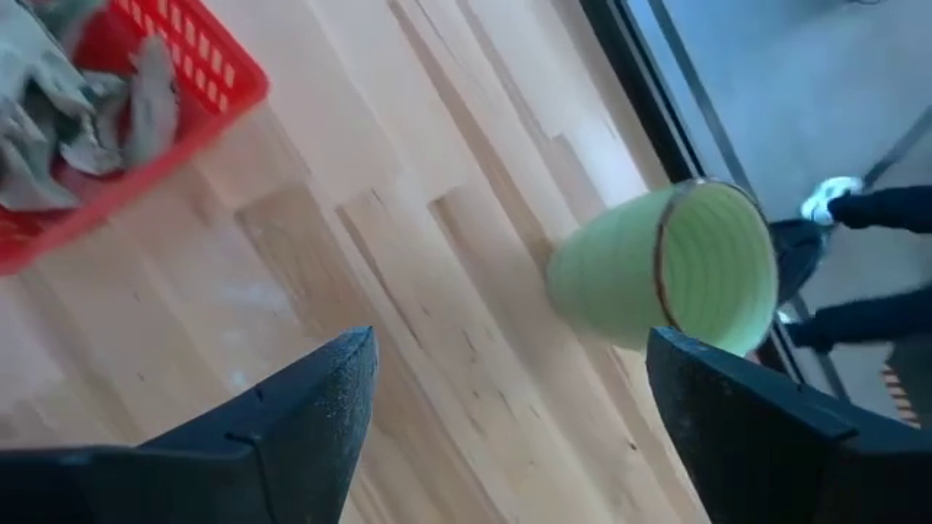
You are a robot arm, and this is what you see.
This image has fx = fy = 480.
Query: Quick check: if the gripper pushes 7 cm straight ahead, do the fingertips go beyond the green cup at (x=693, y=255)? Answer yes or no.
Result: no
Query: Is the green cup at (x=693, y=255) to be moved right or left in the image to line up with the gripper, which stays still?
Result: left
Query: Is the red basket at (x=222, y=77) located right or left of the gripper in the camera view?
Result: left
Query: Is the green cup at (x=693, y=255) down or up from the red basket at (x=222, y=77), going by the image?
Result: down
